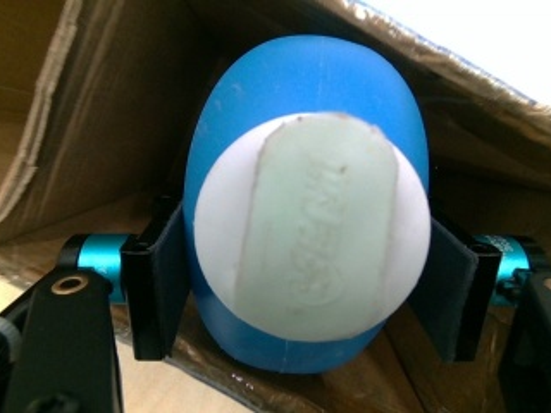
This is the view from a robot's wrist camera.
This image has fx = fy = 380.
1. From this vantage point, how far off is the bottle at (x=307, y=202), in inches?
It's 2.5in away.
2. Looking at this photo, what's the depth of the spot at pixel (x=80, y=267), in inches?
It's roughly 3.0in from the lens.
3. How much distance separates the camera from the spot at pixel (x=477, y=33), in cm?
Somewhere near 23.0cm.
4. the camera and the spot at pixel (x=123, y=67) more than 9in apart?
no
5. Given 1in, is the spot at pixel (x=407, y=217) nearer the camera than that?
no
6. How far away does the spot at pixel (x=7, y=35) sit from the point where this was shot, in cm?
About 19.1cm from the camera.
